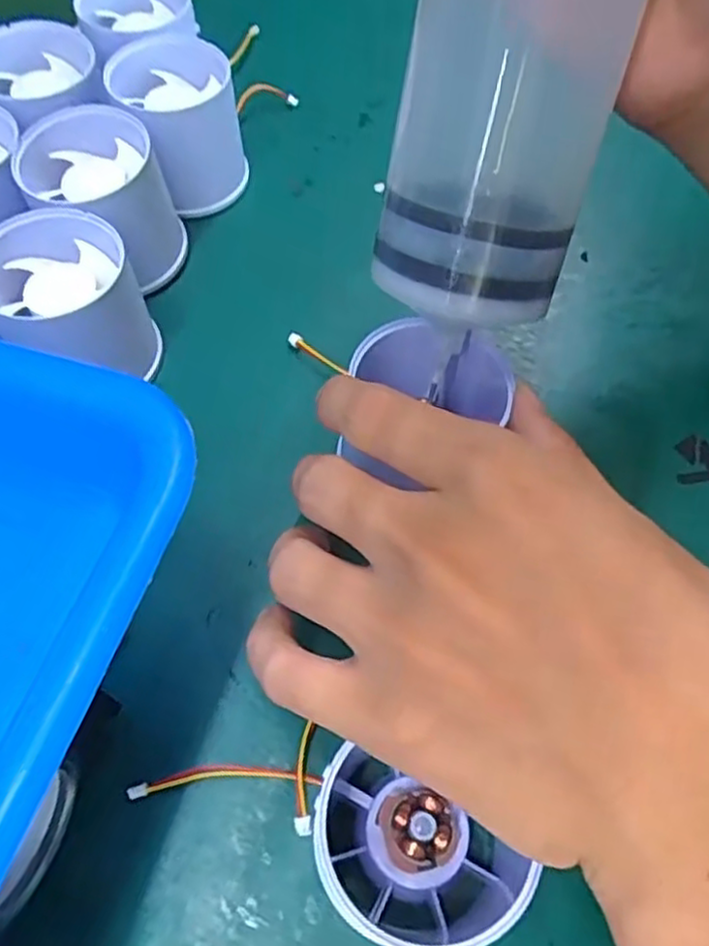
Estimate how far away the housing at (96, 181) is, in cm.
28.4
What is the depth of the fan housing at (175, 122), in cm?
31.3
